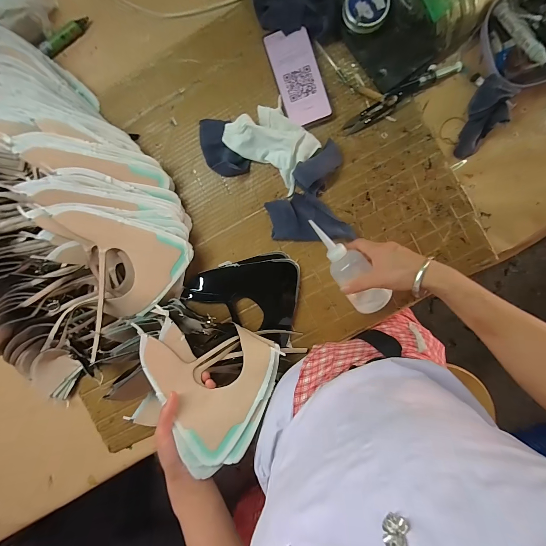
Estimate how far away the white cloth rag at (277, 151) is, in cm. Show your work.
Edges: (224, 129), (295, 186)
Actual size ~ 15.5 cm
Size in pixels = sqrt((295 - 224)**2 + (186 - 129)**2) = 91 px
Focal length ~ 270 px
Depth = focal length * actual size / size in pixels = 270 * 15.5 / 91 = 46.0 cm
